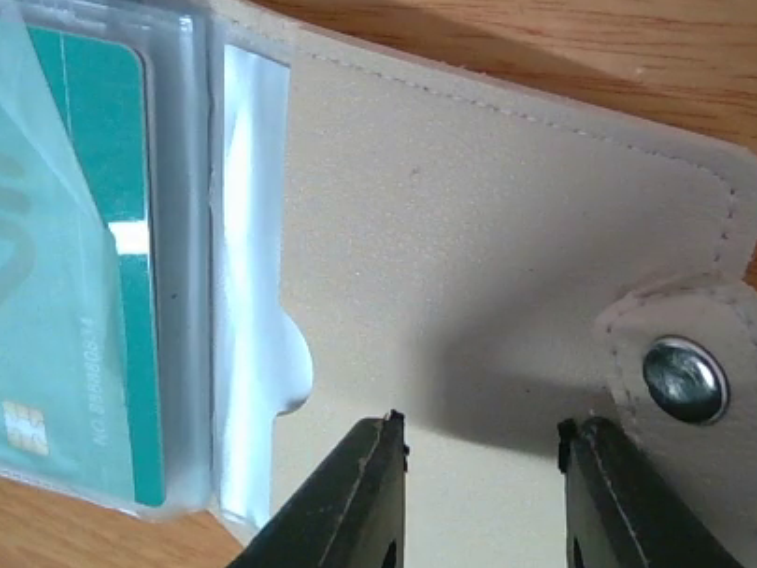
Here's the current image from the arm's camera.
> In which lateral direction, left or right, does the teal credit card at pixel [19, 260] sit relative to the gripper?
left
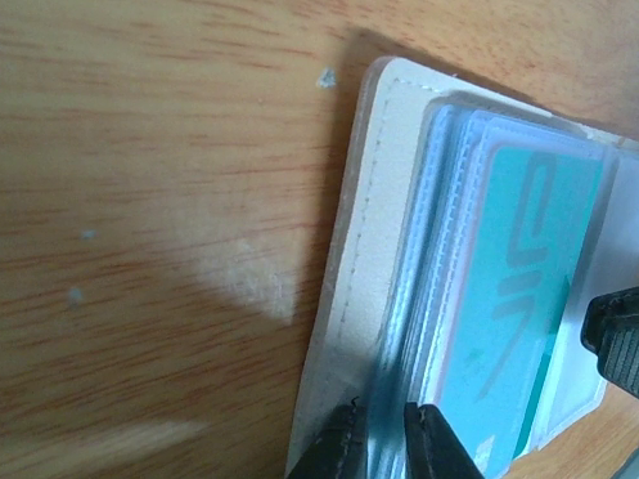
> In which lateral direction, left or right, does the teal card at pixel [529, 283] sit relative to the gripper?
right
